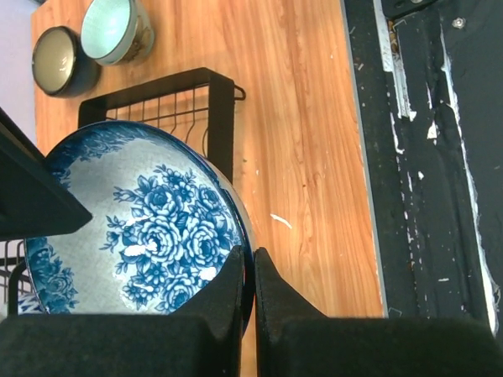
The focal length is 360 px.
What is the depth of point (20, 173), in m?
0.131
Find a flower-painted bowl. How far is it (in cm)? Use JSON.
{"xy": [139, 259], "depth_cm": 19.8}
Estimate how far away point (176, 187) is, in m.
0.182
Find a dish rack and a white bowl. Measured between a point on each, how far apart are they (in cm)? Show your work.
Dish rack: at (181, 102), depth ≈ 55.2 cm
White bowl: at (117, 33), depth ≈ 54.7 cm
Offset across the image ≈ 14.3 cm
Depth offset = 55.2 - 54.7 = 0.5 cm
Straight-line distance = sqrt(offset across the image^2 + depth offset^2) = sqrt(14.3^2 + 0.5^2) = 14.3 cm
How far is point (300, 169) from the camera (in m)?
0.440
